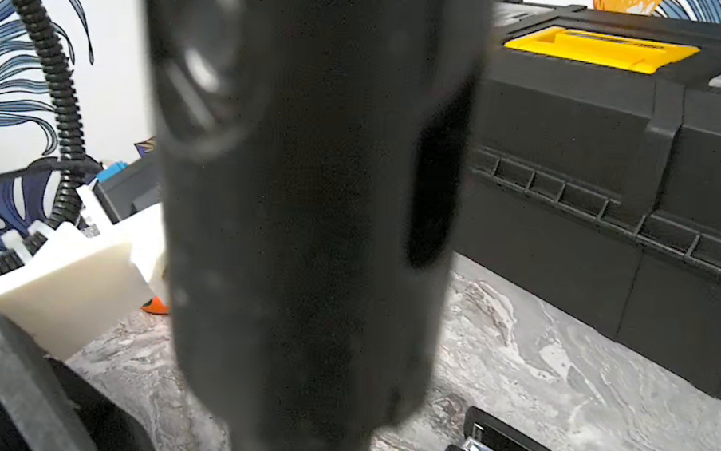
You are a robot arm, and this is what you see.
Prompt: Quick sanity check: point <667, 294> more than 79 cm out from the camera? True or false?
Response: false

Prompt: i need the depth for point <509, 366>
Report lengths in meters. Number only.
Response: 0.43

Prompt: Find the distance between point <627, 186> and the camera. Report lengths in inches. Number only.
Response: 15

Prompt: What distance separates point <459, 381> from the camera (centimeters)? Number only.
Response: 42

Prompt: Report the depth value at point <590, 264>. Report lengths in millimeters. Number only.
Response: 435

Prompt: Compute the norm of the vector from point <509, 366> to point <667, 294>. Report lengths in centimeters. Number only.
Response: 12

